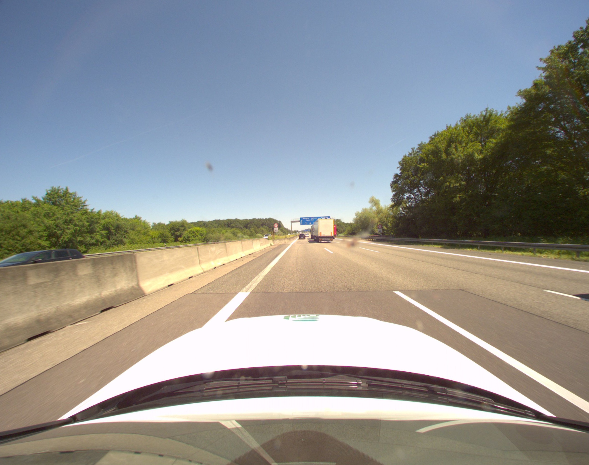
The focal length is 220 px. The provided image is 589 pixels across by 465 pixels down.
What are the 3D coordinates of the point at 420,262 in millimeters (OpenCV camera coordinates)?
(6081, 1548, 10992)

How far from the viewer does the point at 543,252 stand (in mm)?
13983

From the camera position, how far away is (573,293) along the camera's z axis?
17.2ft

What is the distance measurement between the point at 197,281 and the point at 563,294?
9893mm

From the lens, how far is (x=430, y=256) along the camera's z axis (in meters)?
13.4

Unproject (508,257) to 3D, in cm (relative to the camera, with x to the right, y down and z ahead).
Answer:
(1149, 141, 1205)

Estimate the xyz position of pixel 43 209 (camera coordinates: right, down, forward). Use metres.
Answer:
(-43.78, -3.64, 37.85)

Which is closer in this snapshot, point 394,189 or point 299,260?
point 299,260

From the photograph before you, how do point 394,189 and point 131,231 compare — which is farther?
point 131,231

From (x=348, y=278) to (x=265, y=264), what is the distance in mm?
5294

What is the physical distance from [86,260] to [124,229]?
5732 centimetres

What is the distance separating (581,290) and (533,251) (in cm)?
1233

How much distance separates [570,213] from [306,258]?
1850cm

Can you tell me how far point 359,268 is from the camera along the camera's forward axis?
373 inches

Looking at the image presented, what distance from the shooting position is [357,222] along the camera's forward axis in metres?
66.6

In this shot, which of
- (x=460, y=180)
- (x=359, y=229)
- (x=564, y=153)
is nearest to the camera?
(x=564, y=153)

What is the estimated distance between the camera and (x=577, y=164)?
15.9 metres

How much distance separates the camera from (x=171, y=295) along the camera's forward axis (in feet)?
19.0

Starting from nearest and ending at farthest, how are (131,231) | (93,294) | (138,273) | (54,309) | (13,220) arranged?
(54,309)
(93,294)
(138,273)
(13,220)
(131,231)

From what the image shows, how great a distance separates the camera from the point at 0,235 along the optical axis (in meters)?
30.1

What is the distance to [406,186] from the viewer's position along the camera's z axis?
3617 cm

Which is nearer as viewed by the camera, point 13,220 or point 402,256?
point 402,256

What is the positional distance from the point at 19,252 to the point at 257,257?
39.7 m
